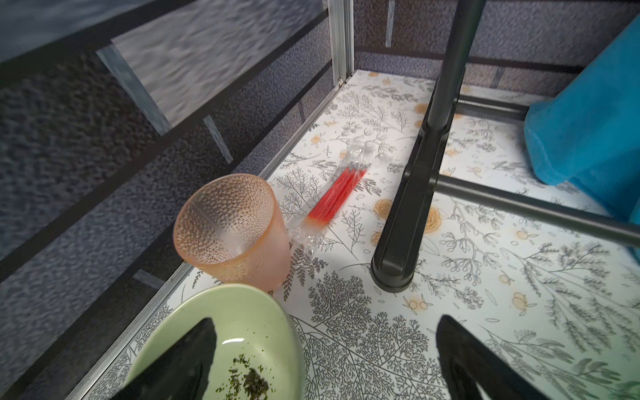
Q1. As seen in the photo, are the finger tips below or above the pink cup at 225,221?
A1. below

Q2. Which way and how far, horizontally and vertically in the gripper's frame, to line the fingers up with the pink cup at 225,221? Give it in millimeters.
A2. 92 mm to the left / 26 mm down

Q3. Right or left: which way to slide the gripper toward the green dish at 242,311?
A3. left

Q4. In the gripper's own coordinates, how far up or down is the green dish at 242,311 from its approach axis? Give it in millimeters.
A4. 73 mm down

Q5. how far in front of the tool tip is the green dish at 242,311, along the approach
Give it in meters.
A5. approximately 0.064 m

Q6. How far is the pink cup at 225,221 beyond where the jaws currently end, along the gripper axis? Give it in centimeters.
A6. approximately 11.8 cm

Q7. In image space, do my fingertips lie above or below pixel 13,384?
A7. above

